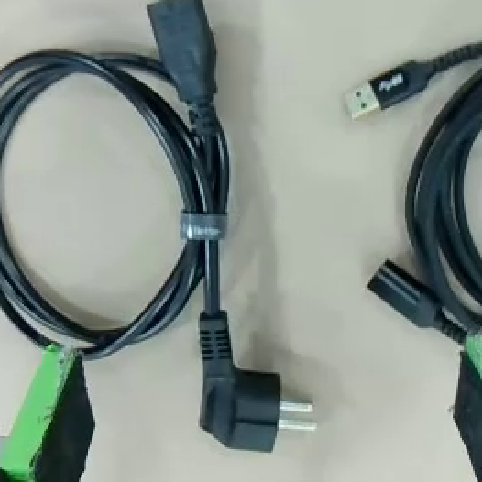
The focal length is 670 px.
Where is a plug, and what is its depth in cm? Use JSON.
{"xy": [180, 26], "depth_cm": 26.3}
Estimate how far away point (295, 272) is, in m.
0.29
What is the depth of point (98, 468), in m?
0.34
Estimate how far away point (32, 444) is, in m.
0.10
